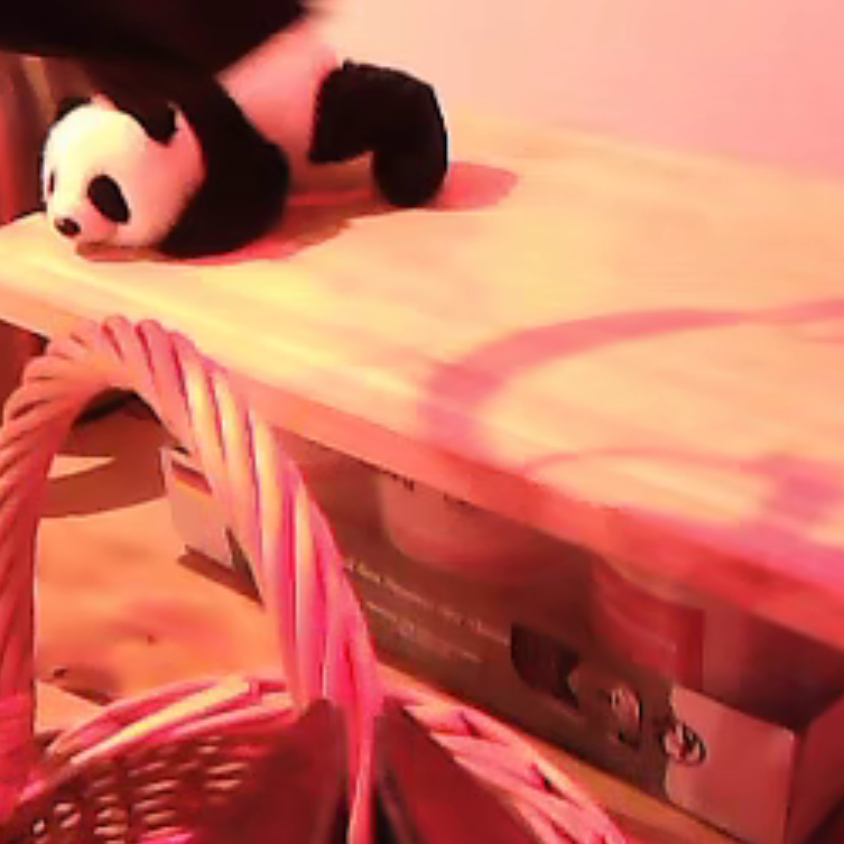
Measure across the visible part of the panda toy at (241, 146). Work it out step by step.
Real size ≈ 17.9 cm
Endpoints: (46, 195), (434, 99)
Apparent size = sqrt((434 - 46)^2 + (195 - 99)^2) = 400 px
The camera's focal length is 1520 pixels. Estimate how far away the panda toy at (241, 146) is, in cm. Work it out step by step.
Distance from the camera = focal length * real size / apparent size = 1520 * 17.9 / 400 = 68.0 cm
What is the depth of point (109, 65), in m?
0.416
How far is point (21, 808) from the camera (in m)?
0.396
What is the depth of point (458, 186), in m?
0.705
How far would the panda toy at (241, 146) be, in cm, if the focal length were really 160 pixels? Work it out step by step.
Distance from the camera = focal length * real size / apparent size = 160 * 17.9 / 400 = 7.2 cm
